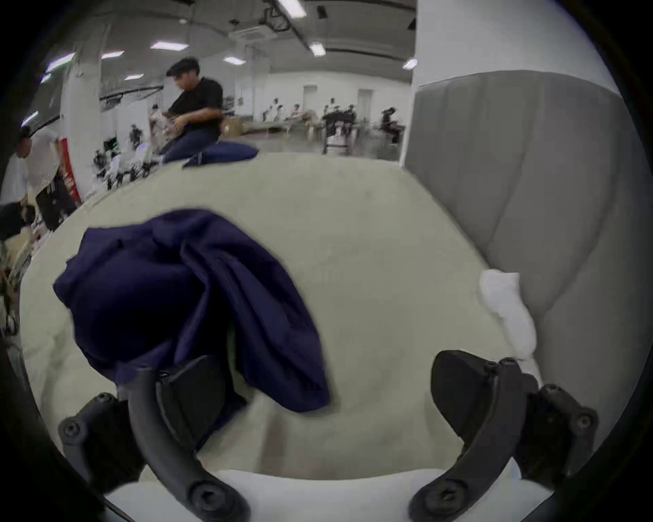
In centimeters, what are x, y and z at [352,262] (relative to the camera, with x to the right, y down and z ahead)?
(3.4, 0.2, 25.0)

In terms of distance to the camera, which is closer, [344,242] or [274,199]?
[344,242]

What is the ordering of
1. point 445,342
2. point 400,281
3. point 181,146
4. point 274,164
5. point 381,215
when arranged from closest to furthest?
1. point 445,342
2. point 400,281
3. point 381,215
4. point 274,164
5. point 181,146

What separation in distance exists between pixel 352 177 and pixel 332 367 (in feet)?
1.661

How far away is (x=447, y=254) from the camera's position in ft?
0.931

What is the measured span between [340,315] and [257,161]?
65.9 cm

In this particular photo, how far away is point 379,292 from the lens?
0.216 meters

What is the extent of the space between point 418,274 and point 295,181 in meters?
0.370

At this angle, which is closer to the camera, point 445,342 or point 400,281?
point 445,342

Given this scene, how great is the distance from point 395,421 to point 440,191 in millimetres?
526

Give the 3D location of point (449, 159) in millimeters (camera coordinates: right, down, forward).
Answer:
(311, -260, 382)

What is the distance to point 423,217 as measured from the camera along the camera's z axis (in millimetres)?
375

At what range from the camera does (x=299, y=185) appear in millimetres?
439

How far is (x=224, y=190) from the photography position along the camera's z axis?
0.406 meters

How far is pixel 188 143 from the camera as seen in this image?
0.921 m

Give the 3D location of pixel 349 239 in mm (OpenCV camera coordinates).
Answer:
(34, -33, 287)

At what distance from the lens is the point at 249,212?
328mm

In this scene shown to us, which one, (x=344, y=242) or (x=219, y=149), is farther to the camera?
(x=219, y=149)

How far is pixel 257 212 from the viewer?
329 mm

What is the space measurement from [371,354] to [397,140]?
715.8 cm

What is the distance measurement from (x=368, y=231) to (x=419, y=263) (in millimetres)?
98

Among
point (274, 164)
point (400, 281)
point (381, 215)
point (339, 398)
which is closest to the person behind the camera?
point (339, 398)

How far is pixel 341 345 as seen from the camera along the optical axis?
166 millimetres
